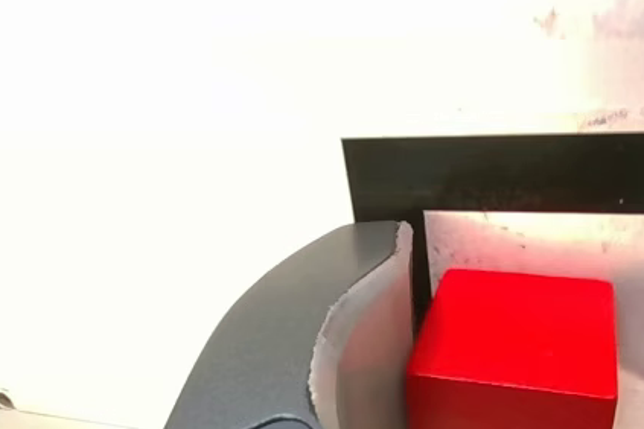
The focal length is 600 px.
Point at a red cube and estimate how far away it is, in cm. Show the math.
Location: (513, 362)
Edges: (408, 365), (615, 370)
Apparent span = sqrt((615 - 408)**2 + (370 - 365)**2) = 207 px
Real span ~ 4.0 cm
Distance from the camera = focal length * real span / apparent span = 600 * 4.0 / 207 = 11.6 cm
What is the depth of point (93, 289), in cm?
18.8
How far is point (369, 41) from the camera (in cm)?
12.4
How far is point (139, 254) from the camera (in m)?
0.17
